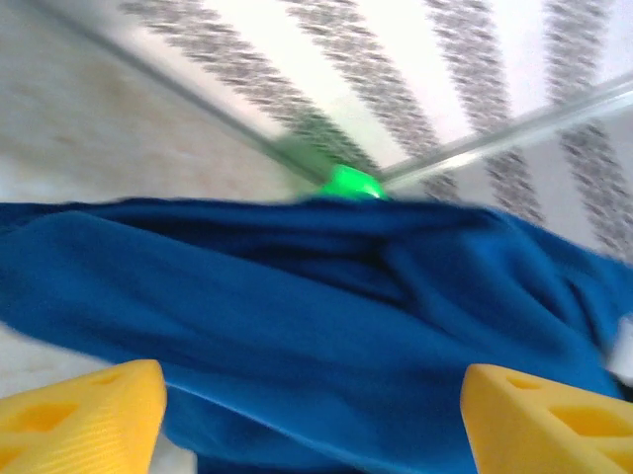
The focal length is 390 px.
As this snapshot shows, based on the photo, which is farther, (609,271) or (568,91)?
(568,91)

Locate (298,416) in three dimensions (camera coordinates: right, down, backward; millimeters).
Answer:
(-4, 66, -146)

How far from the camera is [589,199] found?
0.691 m

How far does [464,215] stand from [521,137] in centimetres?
68.6

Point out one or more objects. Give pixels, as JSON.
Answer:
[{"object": "blue cloth", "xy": [326, 297]}]

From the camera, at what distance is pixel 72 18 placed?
401 millimetres

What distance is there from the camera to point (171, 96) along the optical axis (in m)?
0.490

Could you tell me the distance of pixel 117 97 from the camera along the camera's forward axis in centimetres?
41.5

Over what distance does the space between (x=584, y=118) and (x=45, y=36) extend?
0.830 metres

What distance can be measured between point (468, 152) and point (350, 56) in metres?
0.387

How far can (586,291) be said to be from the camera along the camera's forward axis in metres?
0.189

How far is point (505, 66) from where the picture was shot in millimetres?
601

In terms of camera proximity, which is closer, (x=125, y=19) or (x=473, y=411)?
(x=473, y=411)

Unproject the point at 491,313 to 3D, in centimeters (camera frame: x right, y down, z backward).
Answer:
(7.8, 3.2, -16.7)

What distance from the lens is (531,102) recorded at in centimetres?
70.3

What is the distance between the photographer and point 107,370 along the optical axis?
0.276 feet

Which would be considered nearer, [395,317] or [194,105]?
[395,317]

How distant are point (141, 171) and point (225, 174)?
0.460ft
